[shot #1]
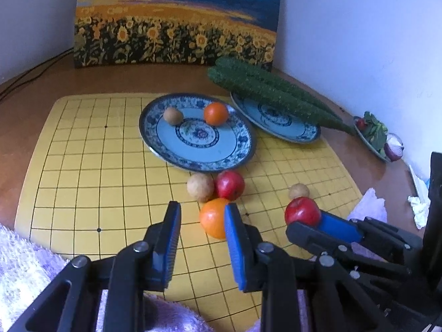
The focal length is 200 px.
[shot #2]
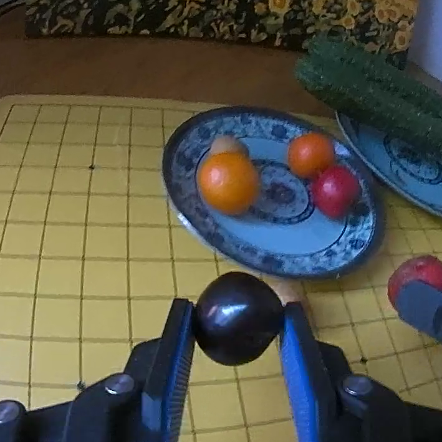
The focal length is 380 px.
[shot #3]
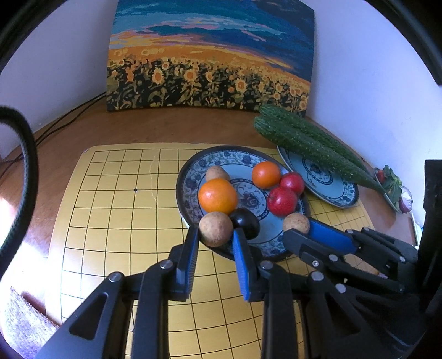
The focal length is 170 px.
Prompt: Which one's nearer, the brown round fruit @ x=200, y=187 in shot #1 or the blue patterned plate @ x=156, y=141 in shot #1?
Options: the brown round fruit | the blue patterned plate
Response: the brown round fruit

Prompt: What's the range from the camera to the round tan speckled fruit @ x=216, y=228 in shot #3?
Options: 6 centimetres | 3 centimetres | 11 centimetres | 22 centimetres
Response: 11 centimetres

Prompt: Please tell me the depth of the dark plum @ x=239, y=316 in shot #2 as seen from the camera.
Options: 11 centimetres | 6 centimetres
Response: 11 centimetres

